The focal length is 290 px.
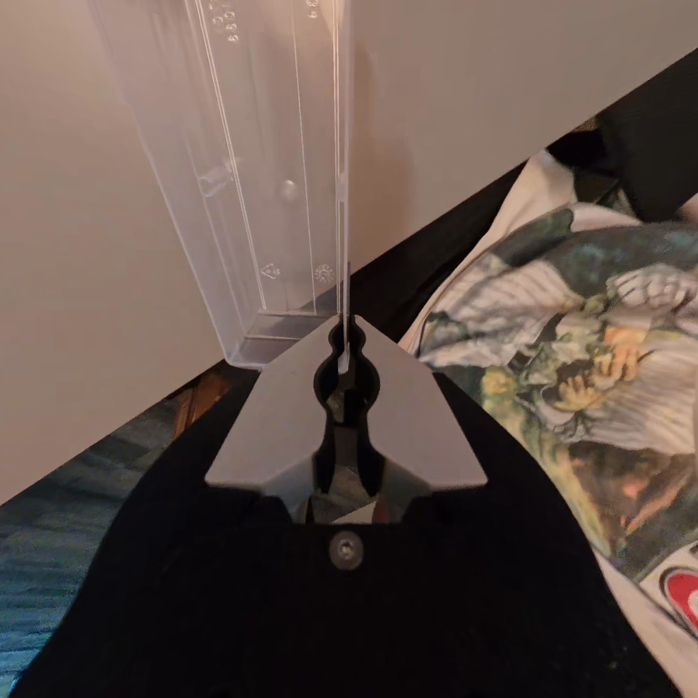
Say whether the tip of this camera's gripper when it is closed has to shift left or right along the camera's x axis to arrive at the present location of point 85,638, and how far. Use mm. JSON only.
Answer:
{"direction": "left", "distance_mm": 39}

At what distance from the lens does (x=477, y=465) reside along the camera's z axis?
0.224 feet

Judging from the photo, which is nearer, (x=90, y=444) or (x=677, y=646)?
(x=677, y=646)

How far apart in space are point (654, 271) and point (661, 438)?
0.14m

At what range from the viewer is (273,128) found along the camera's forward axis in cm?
14.9

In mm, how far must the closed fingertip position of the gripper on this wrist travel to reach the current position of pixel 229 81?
124

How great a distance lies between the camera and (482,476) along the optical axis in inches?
2.60

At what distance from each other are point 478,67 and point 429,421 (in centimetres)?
23.1

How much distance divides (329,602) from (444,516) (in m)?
0.03

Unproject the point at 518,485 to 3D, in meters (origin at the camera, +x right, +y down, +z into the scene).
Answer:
(0.037, 0.030, 0.064)

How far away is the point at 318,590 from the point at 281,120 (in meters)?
0.18

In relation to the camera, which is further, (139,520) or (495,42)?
(495,42)

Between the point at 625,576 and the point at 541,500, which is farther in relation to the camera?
the point at 625,576

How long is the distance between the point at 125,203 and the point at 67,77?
6.0 cm

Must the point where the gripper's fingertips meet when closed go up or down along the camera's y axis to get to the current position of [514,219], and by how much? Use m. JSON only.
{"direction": "up", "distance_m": 0.127}

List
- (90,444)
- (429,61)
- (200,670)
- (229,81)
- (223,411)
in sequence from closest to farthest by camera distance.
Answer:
(200,670) → (223,411) → (229,81) → (429,61) → (90,444)

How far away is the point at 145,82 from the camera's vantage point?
0.364 feet

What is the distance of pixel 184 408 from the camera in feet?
3.03

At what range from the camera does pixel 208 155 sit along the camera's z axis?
14.2 centimetres

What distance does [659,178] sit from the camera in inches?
11.68

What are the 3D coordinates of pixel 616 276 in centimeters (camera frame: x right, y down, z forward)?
(23.4, -6.4, 25.7)

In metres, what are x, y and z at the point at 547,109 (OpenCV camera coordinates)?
(0.141, -0.170, 0.208)

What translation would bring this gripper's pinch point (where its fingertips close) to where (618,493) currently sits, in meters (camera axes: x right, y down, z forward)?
(0.226, 0.136, 0.093)

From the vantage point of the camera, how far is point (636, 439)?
0.24 m

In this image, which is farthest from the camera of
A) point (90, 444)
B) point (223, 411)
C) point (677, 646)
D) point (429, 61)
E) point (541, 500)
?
point (90, 444)

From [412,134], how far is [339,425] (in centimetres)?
37.3

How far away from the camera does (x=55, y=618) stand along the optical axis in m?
2.48
